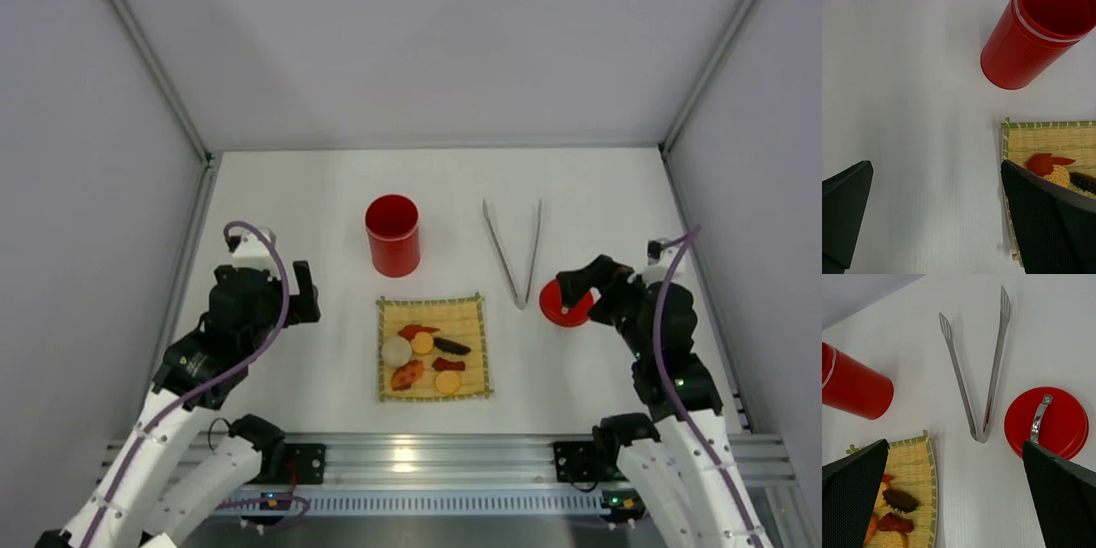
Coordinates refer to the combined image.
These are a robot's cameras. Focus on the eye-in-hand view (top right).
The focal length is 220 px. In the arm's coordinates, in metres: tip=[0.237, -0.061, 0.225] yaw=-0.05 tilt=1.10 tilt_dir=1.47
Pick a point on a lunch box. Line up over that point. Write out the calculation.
Lunch box: pixel (1039, 40)
Spot straight below the gripper: (923, 179)
Offset right in the image ≈ 0.131 m
Offset up in the image ≈ 0.160 m
Image right, in the arm's axes = (cos(yaw), sin(yaw)) = (cos(-0.05), sin(-0.05)) = (0.999, -0.050)
Image up, in the arm's axes = (-sin(yaw), cos(yaw)) = (0.050, 0.999)
Move = offset right · image right + offset up · image up = 0.131 · (0.999, -0.050) + 0.160 · (0.050, 0.999) = (0.139, 0.153) m
Goal = tip + move = (0.237, -0.061) + (0.139, 0.153) = (0.376, 0.092) m
Distance to move = √(0.139² + 0.153²) = 0.207 m
Already lined up (within 0.02 m)? 0.207 ≥ 0.02, so no
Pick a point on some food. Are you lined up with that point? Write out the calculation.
Food: pixel (1044, 162)
Spot straight below the gripper: (923, 179)
Offset right in the image ≈ 0.191 m
Offset up in the image ≈ 0.027 m
Image right, in the arm's axes = (cos(yaw), sin(yaw)) = (cos(-0.05), sin(-0.05)) = (0.999, -0.050)
Image up, in the arm's axes = (-sin(yaw), cos(yaw)) = (0.050, 0.999)
Move = offset right · image right + offset up · image up = 0.191 · (0.999, -0.050) + 0.027 · (0.050, 0.999) = (0.192, 0.017) m
Goal = tip + move = (0.237, -0.061) + (0.192, 0.017) = (0.429, -0.044) m
Distance to move = √(0.192² + 0.017²) = 0.193 m
Lined up (within 0.02 m)? 0.193 ≥ 0.02, so no
